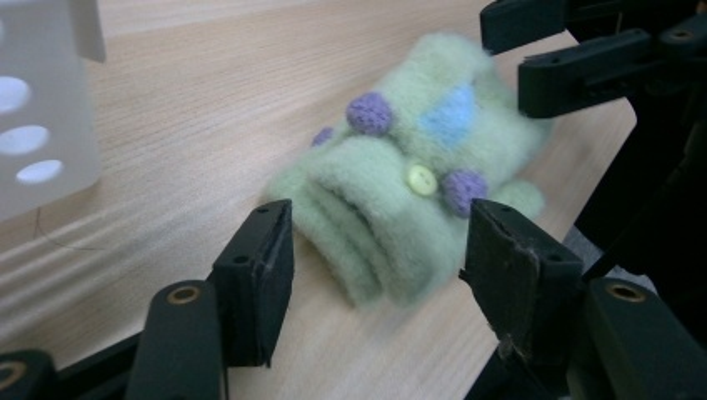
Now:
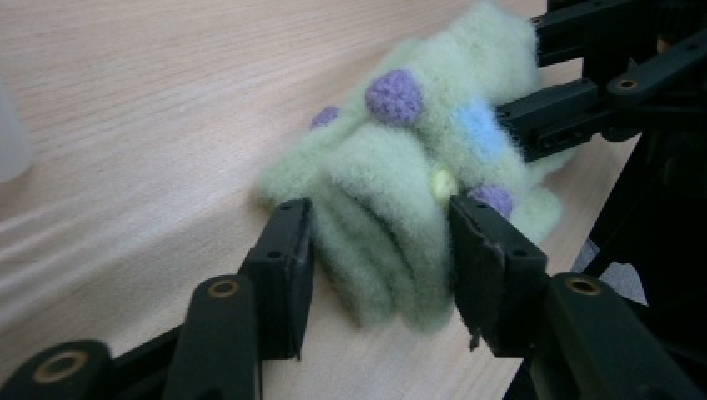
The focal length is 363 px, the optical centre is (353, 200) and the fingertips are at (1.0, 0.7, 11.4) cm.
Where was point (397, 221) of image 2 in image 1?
[363, 205]
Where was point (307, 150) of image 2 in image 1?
[303, 163]
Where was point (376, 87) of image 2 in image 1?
[352, 105]
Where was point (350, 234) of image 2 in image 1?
[335, 224]
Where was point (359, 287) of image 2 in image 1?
[346, 272]
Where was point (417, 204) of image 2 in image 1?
[381, 190]
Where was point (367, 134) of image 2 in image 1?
[347, 143]
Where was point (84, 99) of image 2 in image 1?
[135, 127]
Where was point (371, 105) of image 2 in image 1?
[350, 119]
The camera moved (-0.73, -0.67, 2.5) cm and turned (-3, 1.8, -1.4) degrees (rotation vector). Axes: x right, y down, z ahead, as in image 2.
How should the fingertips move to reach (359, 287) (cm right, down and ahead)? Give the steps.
Match in image 1: (346, 272)
Lens distortion: small
Corrected for the turn = (346, 272) rotated by (3, -1.8, 1.4) degrees = (333, 252)
Disparity in y = 252 - 287 = -35 px
Pixels from centre = 252 - 200 = 52 px
Depth = (focal length × move down - pixels from centre × move ahead) / disparity = (363 × (-0.67) - 52 × 2.5) / (-35) = (-243.21 - 130) / (-35) = -373.21 / (-35) = 10.7 cm
Right of the camera = (x - centre x) × depth / focal length = (359 - 353) × 10.7 / 363 = 0.2 cm
Down from the camera = (y - centre y) × depth / focal length = (287 - 200) × 10.7 / 363 = 2.6 cm
From the fingertips = (right, down, depth) - fingertips = (0.2, 2.6, 10.7) - (1.0, 0.7, 11.4) = (-0.8, 1.9, -0.7) cm
If I closed now, would that point be between the fingertips? maybe
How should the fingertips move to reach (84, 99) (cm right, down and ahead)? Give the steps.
Match in image 1: (135, 127)
Lens distortion: small
Corrected for the turn = (135, 127) rotated by (3, -1.8, 1.4) degrees = (118, 100)
Disparity in x = 118 - 84 = 34 px
Pixels from centre = 118 - 353 = -235 px
Depth = (focal length × move right - pixels from centre × move ahead) / disparity = (363 × (-0.73) - (-235) × 2.5) / 34 = (-264.99 - (-587.5)) / 34 = 322.51 / 34 = 9.5 cm
Right of the camera = (x - centre x) × depth / focal length = (84 - 353) × 9.5 / 363 = -7.0 cm
Down from the camera = (y - centre y) × depth / focal length = (99 - 200) × 9.5 / 363 = -2.6 cm
From the fingertips = (right, down, depth) - fingertips = (-7.0, -2.6, 9.5) - (1.0, 0.7, 11.4) = (-8.0, -3.3, -1.9) cm
If I closed now, would that point be between the fingertips? no
